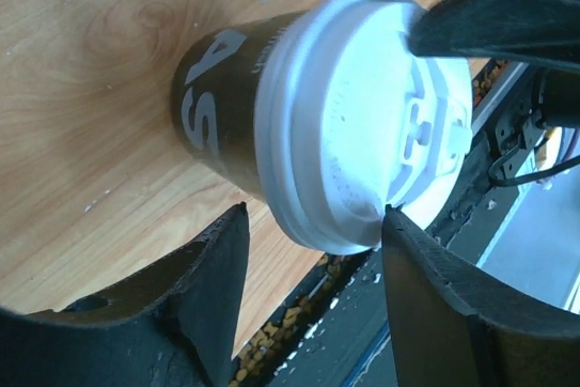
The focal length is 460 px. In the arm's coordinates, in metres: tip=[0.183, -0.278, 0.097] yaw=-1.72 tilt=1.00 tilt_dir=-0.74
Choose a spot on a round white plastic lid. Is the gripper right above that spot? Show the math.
Round white plastic lid: at (362, 106)
Where the gripper would land: (314, 215)
Offset right in the image: about 0.002 m
Offset up in the image: about 0.035 m
Image right, in the arm's axes = (cos(yaw), sin(yaw)) = (cos(-1.72), sin(-1.72)) = (-0.149, -0.989)
Image up, in the arm's axes = (-sin(yaw), cos(yaw)) = (0.989, -0.149)
Move = offset right * image right + offset up * image up = 0.002 * (-0.149, -0.989) + 0.035 * (0.989, -0.149) = (0.034, -0.007) m
Goal = tip + move = (0.183, -0.278) + (0.034, -0.007) = (0.217, -0.285) m
Distance to move = sqrt(0.034^2 + (-0.007)^2) = 0.035 m
Lined up (within 0.02 m)? 0.035 >= 0.02, so no
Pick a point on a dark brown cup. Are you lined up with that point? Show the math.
Dark brown cup: at (224, 61)
Where the gripper would land: (314, 215)
Offset right in the image: about -0.007 m
Offset up in the image: about 0.051 m
Image right, in the arm's axes = (cos(yaw), sin(yaw)) = (cos(-1.72), sin(-1.72)) = (-0.149, -0.989)
Image up, in the arm's axes = (-sin(yaw), cos(yaw)) = (0.989, -0.149)
Move = offset right * image right + offset up * image up = -0.007 * (-0.149, -0.989) + 0.051 * (0.989, -0.149) = (0.051, -0.001) m
Goal = tip + move = (0.183, -0.278) + (0.051, -0.001) = (0.234, -0.279) m
Distance to move = sqrt(0.051^2 + (-0.001)^2) = 0.051 m
Lined up (within 0.02 m)? 0.051 >= 0.02, so no
